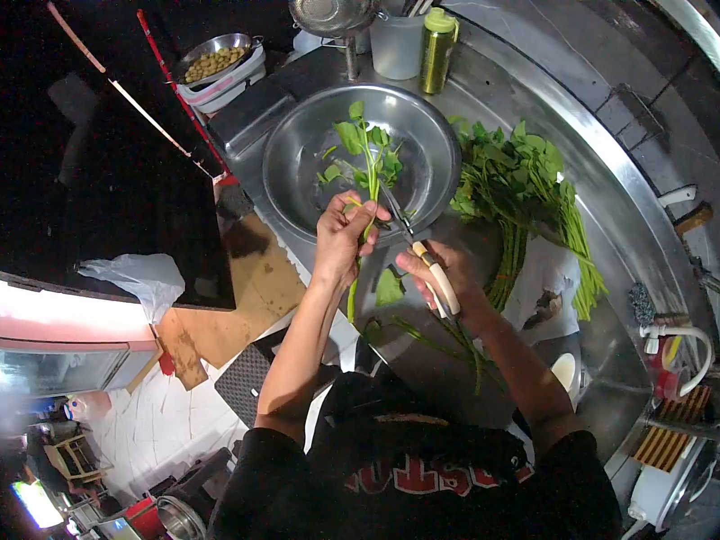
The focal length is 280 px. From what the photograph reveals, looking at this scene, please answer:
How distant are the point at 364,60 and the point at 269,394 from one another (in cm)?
85.5

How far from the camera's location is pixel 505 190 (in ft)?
1.640

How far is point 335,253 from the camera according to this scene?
0.318 meters

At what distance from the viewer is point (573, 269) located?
44.2 centimetres

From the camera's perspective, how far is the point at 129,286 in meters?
0.588

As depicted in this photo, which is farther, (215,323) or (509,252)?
(215,323)

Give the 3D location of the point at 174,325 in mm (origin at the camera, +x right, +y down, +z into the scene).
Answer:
(-1083, 320, 1314)

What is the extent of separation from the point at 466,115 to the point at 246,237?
121.6cm

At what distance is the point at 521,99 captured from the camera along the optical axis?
1.614 feet

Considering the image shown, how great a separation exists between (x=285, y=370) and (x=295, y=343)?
41 mm

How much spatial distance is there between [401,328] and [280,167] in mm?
435

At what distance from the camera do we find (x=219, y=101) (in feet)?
2.282

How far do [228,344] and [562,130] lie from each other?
1.639 metres

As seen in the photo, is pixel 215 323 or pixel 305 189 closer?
pixel 305 189

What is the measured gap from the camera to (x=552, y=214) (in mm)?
488

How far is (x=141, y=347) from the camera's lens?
1.298 m

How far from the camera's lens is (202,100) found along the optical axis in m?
0.697

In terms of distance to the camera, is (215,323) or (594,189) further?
(215,323)

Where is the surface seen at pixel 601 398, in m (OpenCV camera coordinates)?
(1.038, 0.569, 0.752)

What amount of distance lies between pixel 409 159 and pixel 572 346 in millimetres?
840

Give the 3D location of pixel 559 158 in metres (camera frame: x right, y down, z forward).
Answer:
(0.495, -0.281, 0.516)
